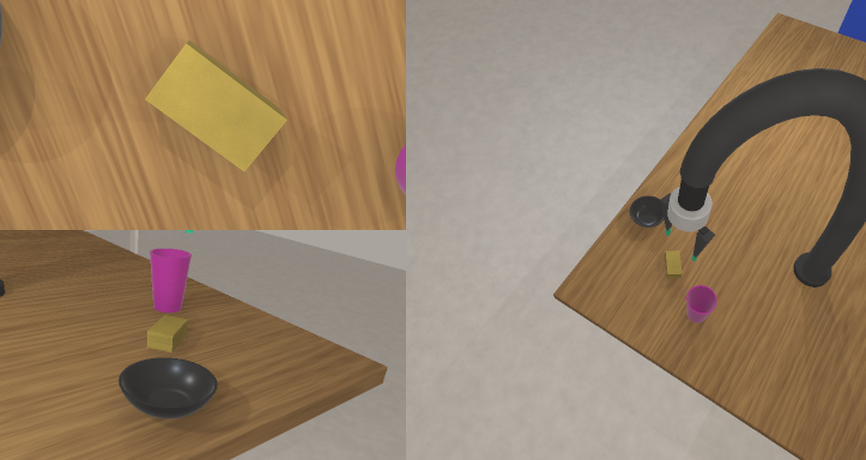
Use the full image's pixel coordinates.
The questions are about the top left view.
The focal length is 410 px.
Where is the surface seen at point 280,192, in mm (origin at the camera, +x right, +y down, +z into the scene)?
(47, 46, 251)

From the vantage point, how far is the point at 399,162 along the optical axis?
239 mm

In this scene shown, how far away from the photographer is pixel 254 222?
25.7cm

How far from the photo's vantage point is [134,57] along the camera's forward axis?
0.235 meters

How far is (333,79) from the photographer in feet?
0.765

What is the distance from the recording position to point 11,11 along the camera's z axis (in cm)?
23.1

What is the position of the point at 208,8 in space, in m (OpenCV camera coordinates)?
(0.003, -0.059, 0.226)

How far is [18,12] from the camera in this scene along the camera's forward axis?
231mm

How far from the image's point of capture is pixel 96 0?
22.8 cm

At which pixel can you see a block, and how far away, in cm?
(216, 106), 21.5 cm

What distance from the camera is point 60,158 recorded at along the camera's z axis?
9.90 inches
